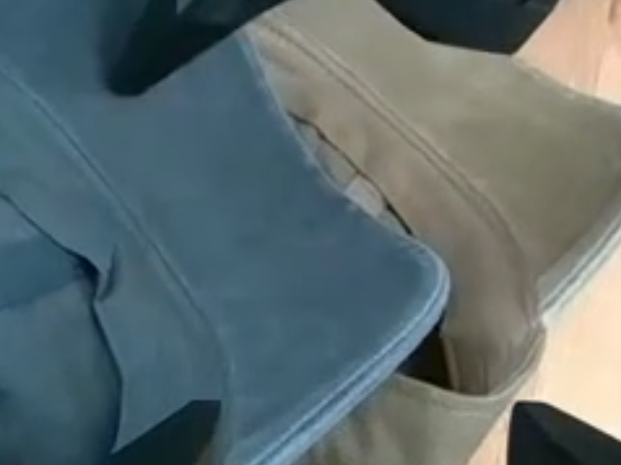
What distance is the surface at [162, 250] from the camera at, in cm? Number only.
22.4

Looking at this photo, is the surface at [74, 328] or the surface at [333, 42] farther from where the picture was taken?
surface at [333, 42]

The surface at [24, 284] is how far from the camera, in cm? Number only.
21.4

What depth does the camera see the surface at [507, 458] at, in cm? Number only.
9.3

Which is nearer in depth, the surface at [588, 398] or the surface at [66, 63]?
surface at [66, 63]

